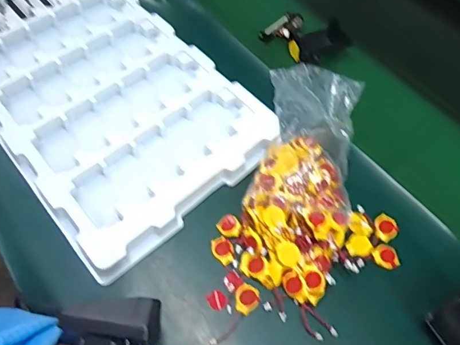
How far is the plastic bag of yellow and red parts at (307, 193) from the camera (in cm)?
40.4
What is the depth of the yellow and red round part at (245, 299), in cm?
36.7
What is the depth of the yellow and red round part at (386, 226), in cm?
40.7
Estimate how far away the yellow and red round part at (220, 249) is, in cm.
39.6
